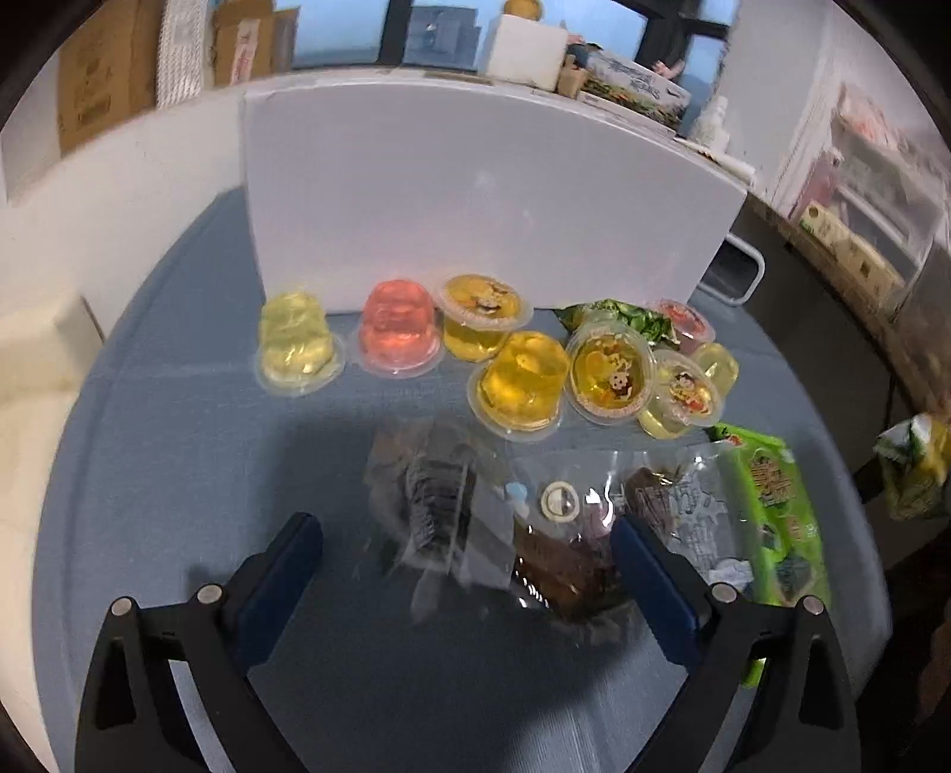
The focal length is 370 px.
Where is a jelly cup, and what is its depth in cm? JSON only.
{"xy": [394, 342], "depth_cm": 15.8}
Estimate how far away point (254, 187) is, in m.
0.112
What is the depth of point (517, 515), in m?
0.124
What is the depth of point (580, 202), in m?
0.154
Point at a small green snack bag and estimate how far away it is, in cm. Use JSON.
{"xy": [777, 484], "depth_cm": 14.4}
